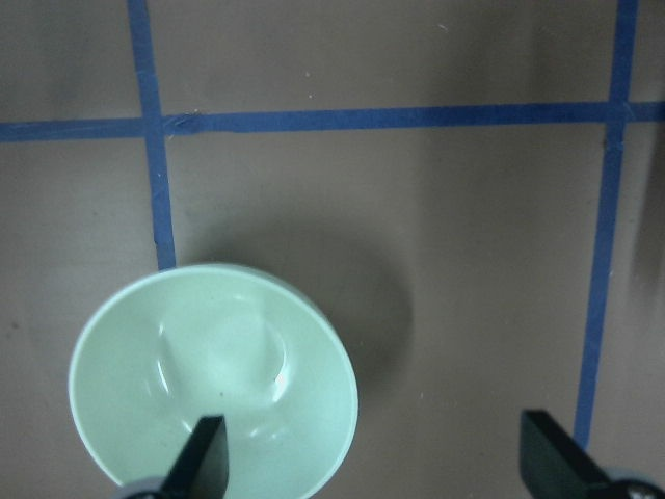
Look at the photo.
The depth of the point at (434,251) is 262 mm.
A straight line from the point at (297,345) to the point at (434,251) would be 90 mm long.
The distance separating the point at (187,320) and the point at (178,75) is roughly 130 mm.
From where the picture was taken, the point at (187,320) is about 268 mm away.
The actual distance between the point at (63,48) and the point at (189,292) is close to 138 mm.
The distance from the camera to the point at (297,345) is 262 mm.
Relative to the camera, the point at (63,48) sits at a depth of 241 mm.
